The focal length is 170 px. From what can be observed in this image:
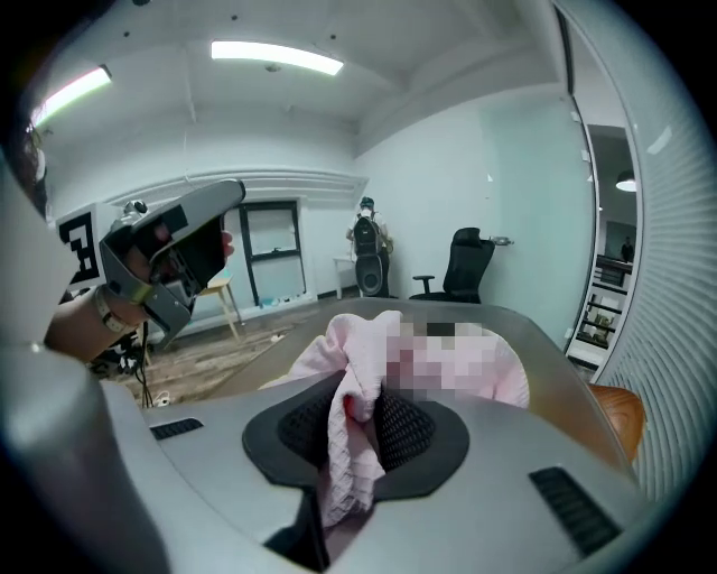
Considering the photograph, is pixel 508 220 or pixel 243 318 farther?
pixel 243 318

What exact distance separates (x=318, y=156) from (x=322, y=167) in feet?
0.664

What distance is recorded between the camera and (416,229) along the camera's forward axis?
6.739 ft

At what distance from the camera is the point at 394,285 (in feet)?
8.513

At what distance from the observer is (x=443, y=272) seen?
6.104ft

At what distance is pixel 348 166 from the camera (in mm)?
2685

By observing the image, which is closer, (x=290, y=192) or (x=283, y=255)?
(x=290, y=192)

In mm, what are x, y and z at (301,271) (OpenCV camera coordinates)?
(-1059, -293, 3088)

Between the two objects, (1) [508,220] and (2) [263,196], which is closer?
(1) [508,220]

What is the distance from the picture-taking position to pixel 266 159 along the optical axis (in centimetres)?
197.1

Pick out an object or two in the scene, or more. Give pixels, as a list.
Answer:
- pink cloth (335, 335)

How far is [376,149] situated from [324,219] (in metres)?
1.450

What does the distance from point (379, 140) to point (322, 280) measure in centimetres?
256.8

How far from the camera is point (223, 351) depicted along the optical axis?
169.4 cm

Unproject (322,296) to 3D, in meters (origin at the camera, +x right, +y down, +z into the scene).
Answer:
(-0.686, 0.174, 3.170)

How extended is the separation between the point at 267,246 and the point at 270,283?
64.6 centimetres

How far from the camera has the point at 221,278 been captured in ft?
5.917

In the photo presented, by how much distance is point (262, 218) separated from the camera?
2.473 m
